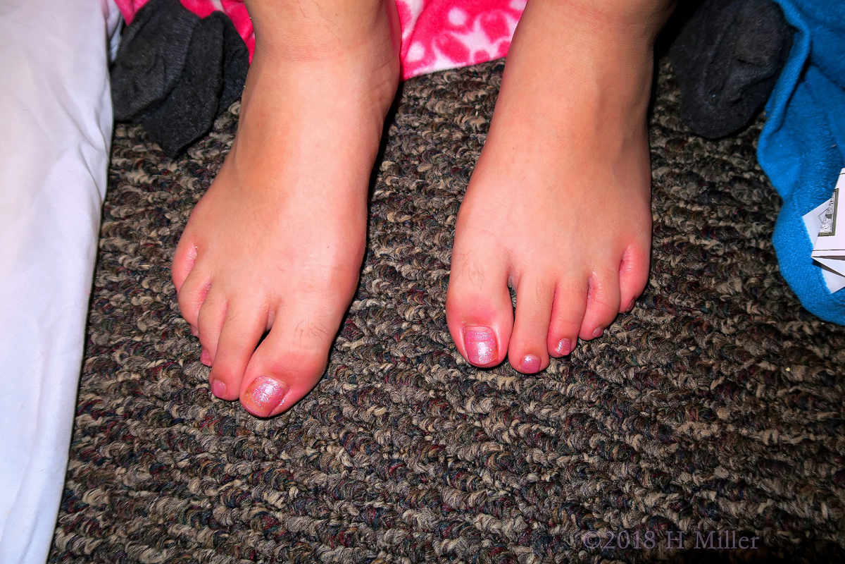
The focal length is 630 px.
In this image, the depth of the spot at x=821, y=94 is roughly 26.6 centimeters.
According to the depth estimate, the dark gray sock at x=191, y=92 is 27.5 centimeters from the camera.
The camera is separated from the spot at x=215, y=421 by 25.1 centimeters.
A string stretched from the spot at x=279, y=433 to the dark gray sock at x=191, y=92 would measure 15.1 centimeters.
